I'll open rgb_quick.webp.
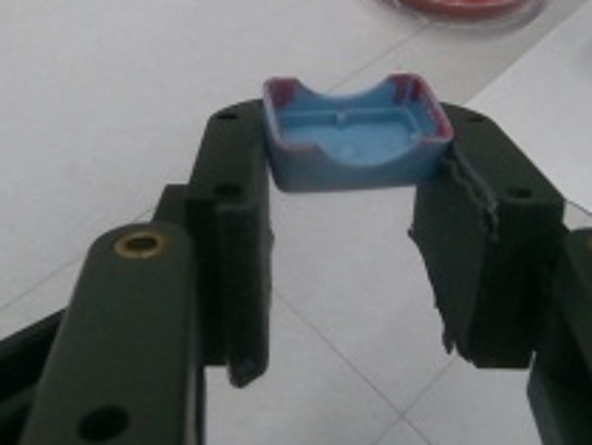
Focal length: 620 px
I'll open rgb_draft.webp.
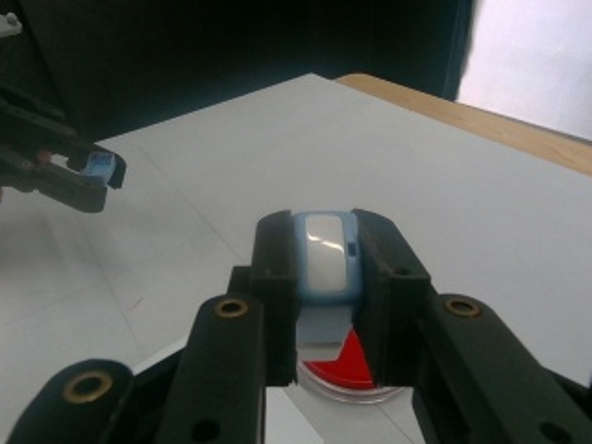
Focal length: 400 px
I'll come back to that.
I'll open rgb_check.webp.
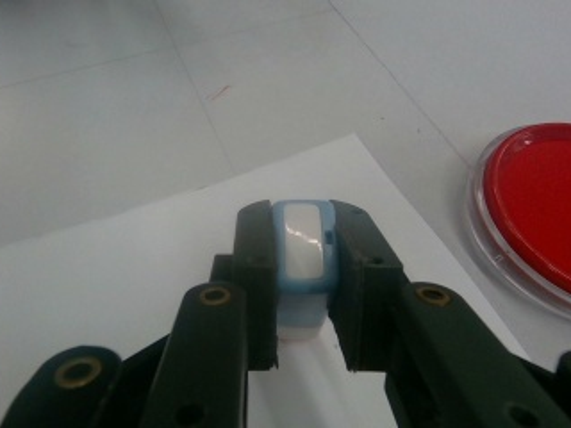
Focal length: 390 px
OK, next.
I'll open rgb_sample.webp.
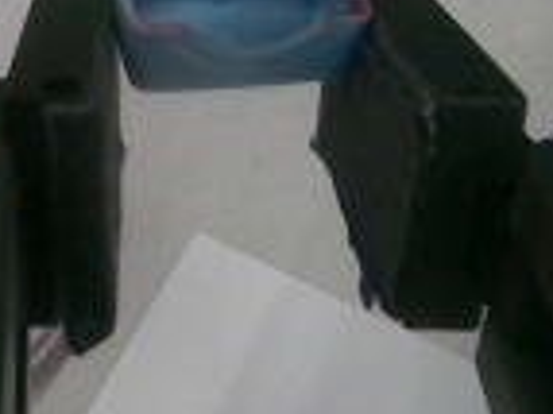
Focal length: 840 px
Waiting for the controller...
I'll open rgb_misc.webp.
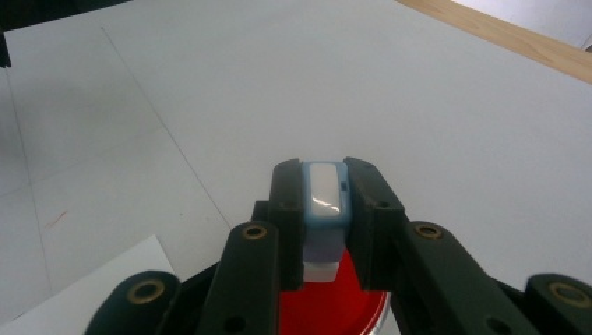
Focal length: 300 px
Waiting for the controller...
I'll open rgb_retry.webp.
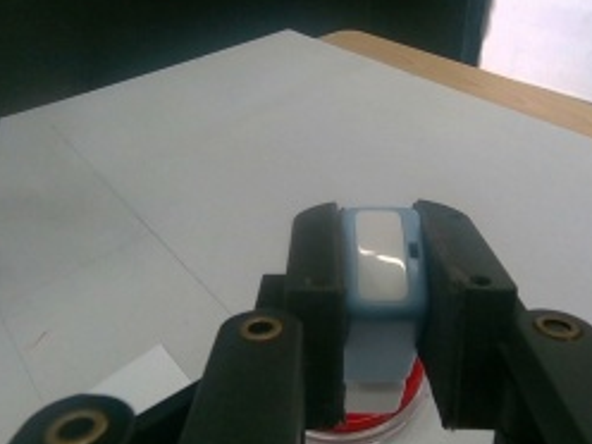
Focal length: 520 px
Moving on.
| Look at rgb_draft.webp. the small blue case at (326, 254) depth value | 7.9 centimetres. |
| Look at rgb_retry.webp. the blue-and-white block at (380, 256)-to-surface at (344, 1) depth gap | 128.2 centimetres. |
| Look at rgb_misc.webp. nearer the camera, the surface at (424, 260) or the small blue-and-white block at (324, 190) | The surface at (424, 260). |
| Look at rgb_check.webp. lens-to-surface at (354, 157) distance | 16.3 centimetres. |
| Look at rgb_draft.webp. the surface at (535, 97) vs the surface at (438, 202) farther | The surface at (535, 97). |
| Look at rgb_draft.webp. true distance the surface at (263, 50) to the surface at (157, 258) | 103.8 centimetres. |
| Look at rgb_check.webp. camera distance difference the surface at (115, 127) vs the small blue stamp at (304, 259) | 8.0 centimetres. |
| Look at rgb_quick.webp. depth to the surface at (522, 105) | 21.3 centimetres. |
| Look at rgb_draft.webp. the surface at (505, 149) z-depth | 41.0 centimetres. |
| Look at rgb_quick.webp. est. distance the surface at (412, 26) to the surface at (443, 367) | 13.6 centimetres. |
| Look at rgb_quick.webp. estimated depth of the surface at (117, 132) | 20.2 centimetres. |
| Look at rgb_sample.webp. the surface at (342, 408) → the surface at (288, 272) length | 2.9 centimetres. |
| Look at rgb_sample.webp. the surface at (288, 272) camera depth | 17.9 centimetres. |
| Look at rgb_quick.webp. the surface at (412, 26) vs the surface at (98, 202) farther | The surface at (412, 26). |
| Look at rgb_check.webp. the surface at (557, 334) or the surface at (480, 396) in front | The surface at (480, 396). |
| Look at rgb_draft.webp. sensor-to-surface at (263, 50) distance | 120.1 centimetres. |
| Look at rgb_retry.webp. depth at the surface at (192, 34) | 117.6 centimetres. |
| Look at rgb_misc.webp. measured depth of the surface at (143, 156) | 21.1 centimetres. |
